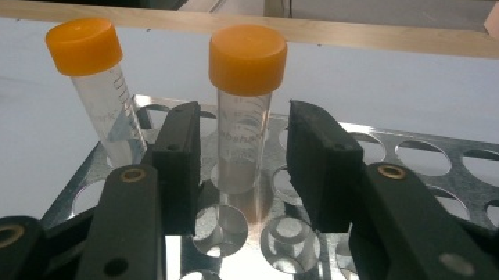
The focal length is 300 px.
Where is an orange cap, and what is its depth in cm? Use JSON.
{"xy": [81, 40], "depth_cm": 8.8}
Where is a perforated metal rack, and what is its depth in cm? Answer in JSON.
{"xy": [254, 254], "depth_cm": 9.3}
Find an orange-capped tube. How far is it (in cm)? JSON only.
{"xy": [246, 46], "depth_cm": 7.9}
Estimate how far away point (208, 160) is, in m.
0.114
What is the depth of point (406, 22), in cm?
174.5
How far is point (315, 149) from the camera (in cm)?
8.2
